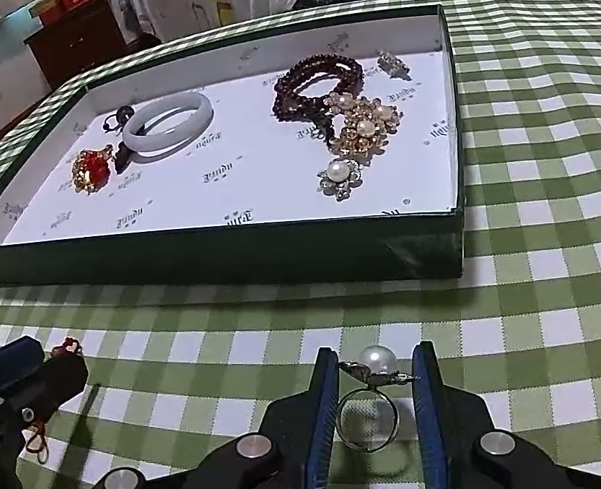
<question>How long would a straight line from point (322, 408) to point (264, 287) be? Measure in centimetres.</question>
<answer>~9.7 cm</answer>
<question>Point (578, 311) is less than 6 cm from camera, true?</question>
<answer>No.</answer>
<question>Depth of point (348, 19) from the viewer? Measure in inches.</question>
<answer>Point (348, 19) sits about 11.3 in away.</answer>
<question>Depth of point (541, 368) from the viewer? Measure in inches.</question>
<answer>Point (541, 368) sits about 4.9 in away.</answer>
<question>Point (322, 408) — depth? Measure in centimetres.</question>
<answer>Somewhere near 9.1 cm.</answer>
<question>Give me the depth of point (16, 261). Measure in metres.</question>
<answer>Close to 0.221 m.</answer>
